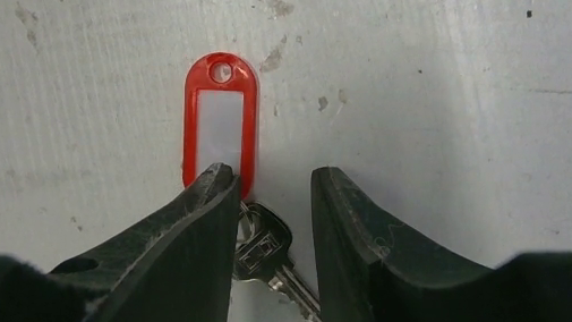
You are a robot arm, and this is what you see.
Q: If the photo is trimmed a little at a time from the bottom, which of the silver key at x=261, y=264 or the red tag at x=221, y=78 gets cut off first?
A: The silver key
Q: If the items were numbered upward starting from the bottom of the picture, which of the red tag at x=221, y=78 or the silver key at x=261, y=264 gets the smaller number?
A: The silver key
